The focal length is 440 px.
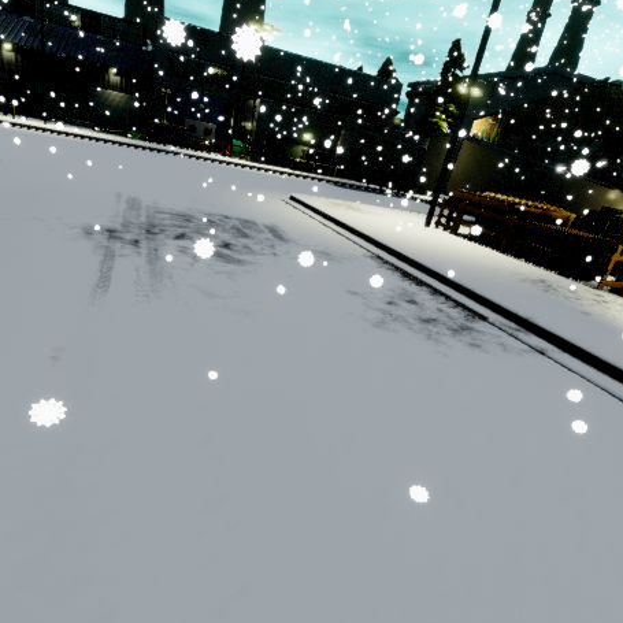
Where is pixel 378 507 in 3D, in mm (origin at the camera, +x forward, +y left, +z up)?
(3055, -466, -1388)

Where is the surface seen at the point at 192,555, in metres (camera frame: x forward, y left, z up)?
(2.36, 0.67, -1.38)

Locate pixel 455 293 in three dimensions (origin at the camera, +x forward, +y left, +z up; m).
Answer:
(9.23, -2.92, 0.34)

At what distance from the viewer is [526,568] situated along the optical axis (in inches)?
112

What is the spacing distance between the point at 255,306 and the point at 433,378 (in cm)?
264

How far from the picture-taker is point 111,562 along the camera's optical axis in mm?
2205

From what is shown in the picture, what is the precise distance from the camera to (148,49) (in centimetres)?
4629

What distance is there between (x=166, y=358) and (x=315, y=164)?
37.4m

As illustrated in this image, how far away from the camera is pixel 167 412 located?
3.52 meters

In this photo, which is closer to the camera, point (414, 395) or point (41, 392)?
point (41, 392)

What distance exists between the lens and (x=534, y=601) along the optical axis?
8.57 ft

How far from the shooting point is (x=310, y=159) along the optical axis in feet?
128

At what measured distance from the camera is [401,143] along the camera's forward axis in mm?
34383

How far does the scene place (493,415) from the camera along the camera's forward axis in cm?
472

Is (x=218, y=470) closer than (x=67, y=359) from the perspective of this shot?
Yes

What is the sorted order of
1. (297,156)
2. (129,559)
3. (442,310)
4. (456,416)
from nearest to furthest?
1. (129,559)
2. (456,416)
3. (442,310)
4. (297,156)

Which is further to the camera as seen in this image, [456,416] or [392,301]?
[392,301]

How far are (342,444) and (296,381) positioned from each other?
3.33ft

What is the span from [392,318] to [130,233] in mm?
5479

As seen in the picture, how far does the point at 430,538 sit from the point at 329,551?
74cm

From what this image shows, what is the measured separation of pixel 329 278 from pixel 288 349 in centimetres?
366

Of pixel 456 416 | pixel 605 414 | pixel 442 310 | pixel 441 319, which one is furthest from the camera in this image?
pixel 442 310

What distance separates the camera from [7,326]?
4.26 meters
